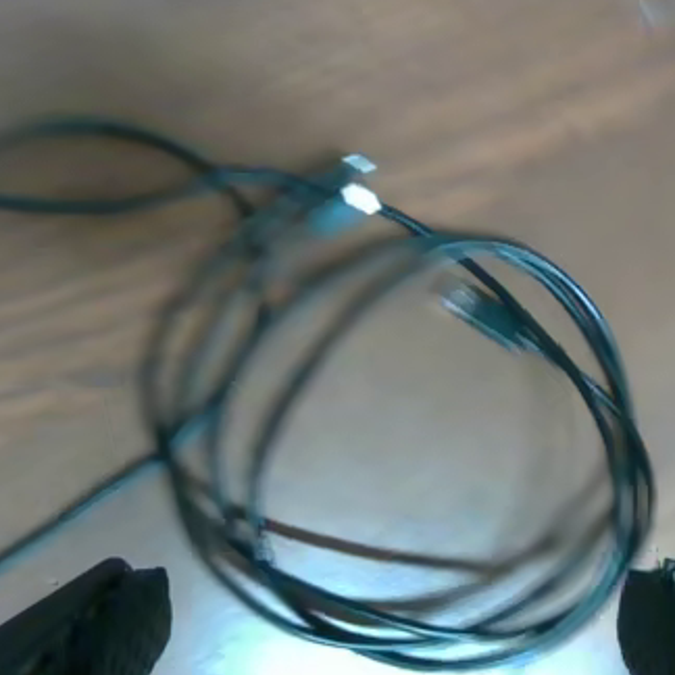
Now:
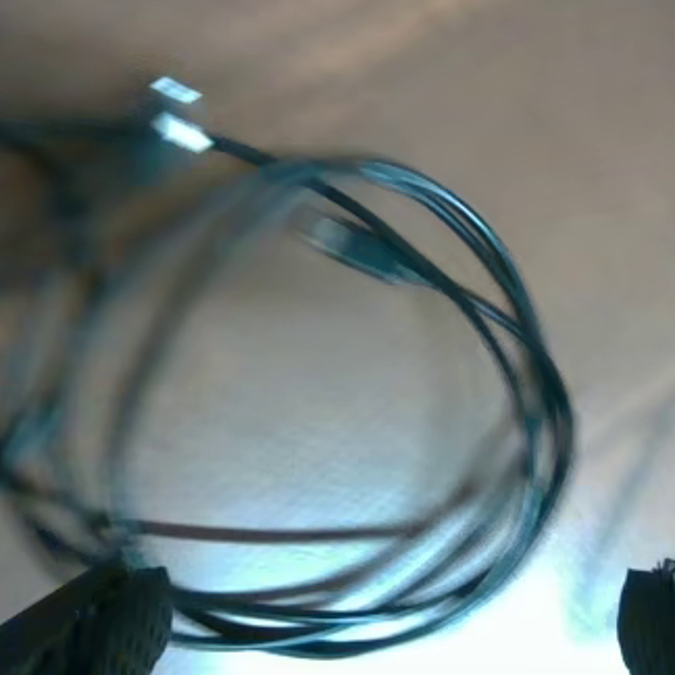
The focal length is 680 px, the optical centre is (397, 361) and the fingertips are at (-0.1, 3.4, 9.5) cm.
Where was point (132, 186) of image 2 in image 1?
[310, 235]
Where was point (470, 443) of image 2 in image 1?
[557, 500]
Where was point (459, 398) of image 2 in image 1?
[552, 460]
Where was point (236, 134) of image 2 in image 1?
[400, 205]
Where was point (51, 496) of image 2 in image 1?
[201, 484]
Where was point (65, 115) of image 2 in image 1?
[266, 169]
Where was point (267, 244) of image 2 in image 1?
[410, 300]
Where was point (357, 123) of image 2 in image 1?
[499, 210]
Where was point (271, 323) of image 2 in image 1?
[404, 368]
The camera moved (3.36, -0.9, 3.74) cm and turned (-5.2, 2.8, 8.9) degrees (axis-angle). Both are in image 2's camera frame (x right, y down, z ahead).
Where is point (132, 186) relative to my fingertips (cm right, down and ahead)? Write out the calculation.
Same point in image 1: (310, 235)
Lens distortion: small
Without the rotation = (310, 235) rotated by (5.2, -2.8, -8.9) degrees = (250, 187)
Disparity in x = 250 − 132 = 118 px
Pixels from centre = 250 − 397 = -147 px
Depth = (focal length × move right − pixels from centre × move ahead) / disparity = (680 × 3.36 − (-147) × 3.74) / 118 = (2284.8 − (-549.78)) / 118 = 2834.58 / 118 = 24.0 cm
Right of the camera = (x − centre x) × depth / focal length = (132 − 397) × 24.0 / 680 = -9.4 cm
Down from the camera = (y − centre y) × depth / focal length = (186 − 361) × 24.0 / 680 = -6.2 cm
From the fingertips = (right, down, depth) − fingertips = (-9.4, -6.2, 24.0) − (-0.1, 3.4, 9.5) = (-9.3, -9.6, 14.5) cm
Between the fingers? no
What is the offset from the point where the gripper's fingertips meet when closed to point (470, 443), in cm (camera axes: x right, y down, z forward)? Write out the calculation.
Same point in image 1: (557, 500)
Lens distortion: small
Without the rotation = (557, 500) rotated by (5.2, -2.8, -8.9) degrees = (535, 413)
Disparity in x = 535 − 470 = 65 px
Pixels from centre = 535 − 397 = 138 px
Depth = (focal length × move right − pixels from centre × move ahead) / disparity = (680 × 3.36 − 138 × 3.74) / 65 = (2284.8 − 516.12) / 65 = 1768.68 / 65 = 27.2 cm
Right of the camera = (x − centre x) × depth / focal length = (470 − 397) × 27.2 / 680 = 2.9 cm
Down from the camera = (y − centre y) × depth / focal length = (443 − 361) × 27.2 / 680 = 3.3 cm
From the fingertips = (right, down, depth) − fingertips = (2.9, 3.3, 27.2) − (-0.1, 3.4, 9.5) = (3.0, -0.1, 17.7) cm
Between the fingers? no
